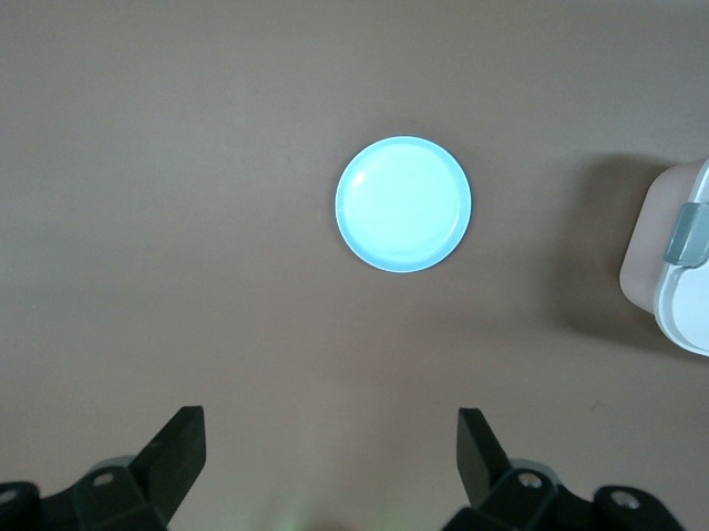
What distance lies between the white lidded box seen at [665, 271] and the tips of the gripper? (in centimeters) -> 44.9 centimeters
